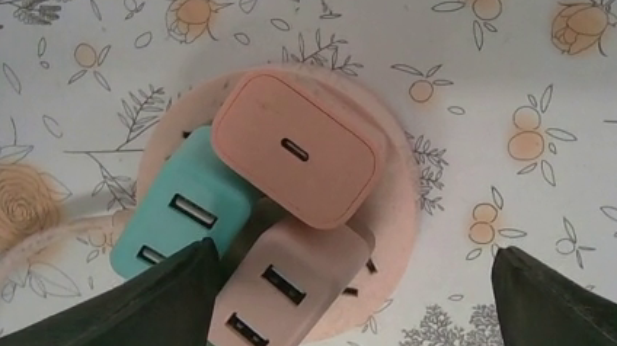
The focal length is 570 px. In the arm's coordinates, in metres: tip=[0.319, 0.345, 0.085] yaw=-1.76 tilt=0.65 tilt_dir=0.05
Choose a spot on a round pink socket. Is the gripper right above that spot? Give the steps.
Round pink socket: at (389, 212)
Going straight down, the gripper lands at: (359, 249)
Gap right in the picture ≈ 0.002 m
Gap up in the picture ≈ -0.002 m
Picture right, in the arm's axes = (cos(yaw), sin(yaw)) = (cos(-1.76), sin(-1.76)) = (-0.188, -0.982)
Picture up, in the arm's axes = (-sin(yaw), cos(yaw)) = (0.982, -0.188)
Move = gap right × picture right + gap up × picture up = 0.002 × (-0.188, -0.982) + (-0.002) × (0.982, -0.188) = (-0.002, -0.002) m
Target = tip + move = (0.319, 0.345) + (-0.002, -0.002) = (0.317, 0.343) m
Distance to move = √((-0.002)² + (-0.002)²) = 0.003 m
Lined up (within 0.02 m)? 0.003 < 0.02, so yes
